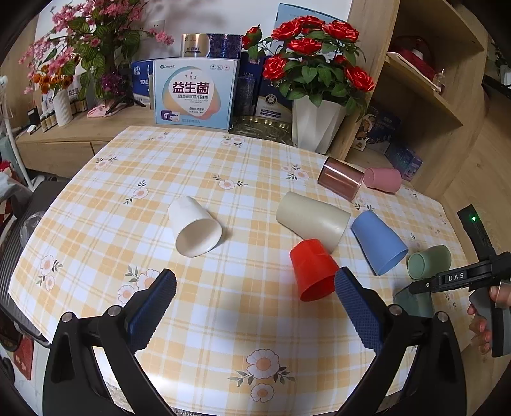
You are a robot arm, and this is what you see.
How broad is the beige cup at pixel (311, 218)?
About 6.1 centimeters.
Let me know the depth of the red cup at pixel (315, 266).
About 21.9 centimeters.
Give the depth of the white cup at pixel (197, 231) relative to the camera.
I'd say 24.3 centimeters.
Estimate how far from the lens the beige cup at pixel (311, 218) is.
Somewhere near 27.3 centimeters.
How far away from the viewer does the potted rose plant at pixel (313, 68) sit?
That's 31.4 centimeters.
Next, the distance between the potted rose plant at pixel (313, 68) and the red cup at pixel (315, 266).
Roughly 37.7 centimeters.
